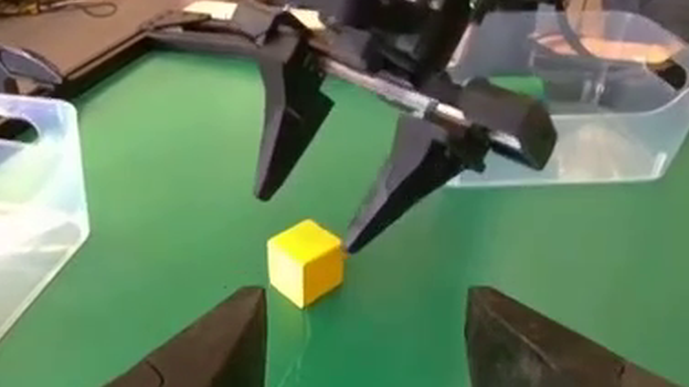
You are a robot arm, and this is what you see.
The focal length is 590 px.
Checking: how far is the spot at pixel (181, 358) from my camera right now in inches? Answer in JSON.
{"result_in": 2.9}
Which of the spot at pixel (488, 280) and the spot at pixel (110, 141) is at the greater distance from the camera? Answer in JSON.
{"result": "spot at pixel (110, 141)"}
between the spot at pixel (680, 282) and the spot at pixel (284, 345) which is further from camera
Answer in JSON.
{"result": "spot at pixel (680, 282)"}
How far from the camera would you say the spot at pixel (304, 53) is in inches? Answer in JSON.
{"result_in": 12.2}
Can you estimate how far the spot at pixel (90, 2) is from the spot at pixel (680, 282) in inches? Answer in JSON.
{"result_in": 150.6}
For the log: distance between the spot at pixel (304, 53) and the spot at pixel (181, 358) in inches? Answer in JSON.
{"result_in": 10.1}
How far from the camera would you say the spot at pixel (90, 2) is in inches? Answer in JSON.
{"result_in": 139.1}
